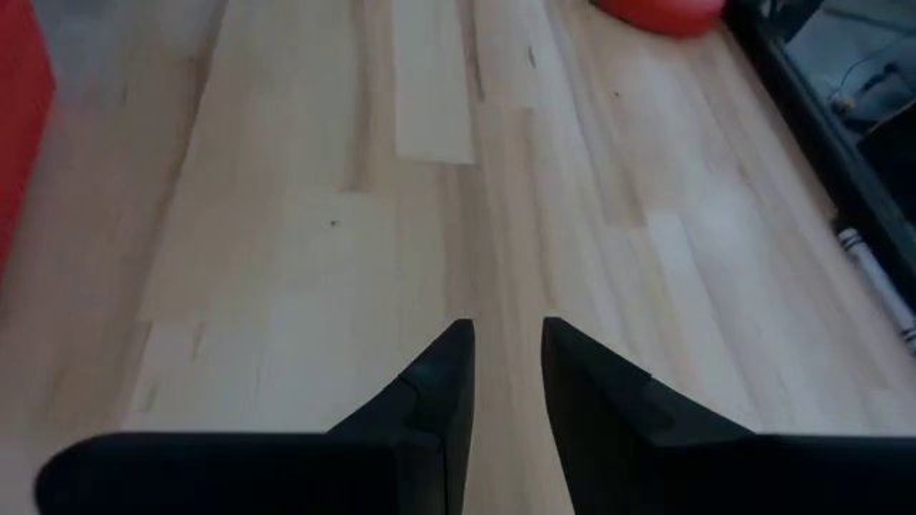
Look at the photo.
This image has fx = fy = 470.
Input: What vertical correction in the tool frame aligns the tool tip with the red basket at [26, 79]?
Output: 5.9 cm up
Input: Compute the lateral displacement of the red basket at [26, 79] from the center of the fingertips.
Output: 17.6 cm left
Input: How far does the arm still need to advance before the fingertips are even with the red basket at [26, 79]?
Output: 9.0 cm
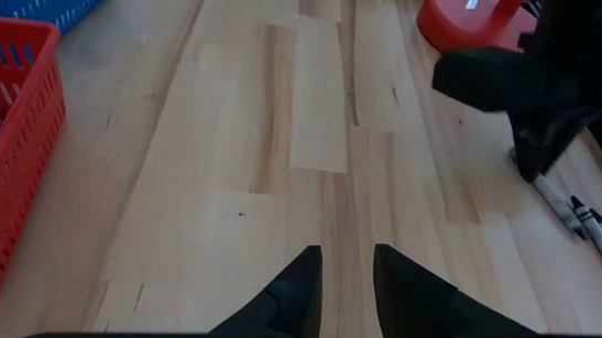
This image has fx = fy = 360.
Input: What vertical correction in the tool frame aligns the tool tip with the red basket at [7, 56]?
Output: 6.1 cm up
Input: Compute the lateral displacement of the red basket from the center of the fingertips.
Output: 18.6 cm left
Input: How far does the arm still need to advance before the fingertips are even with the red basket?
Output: 12.1 cm
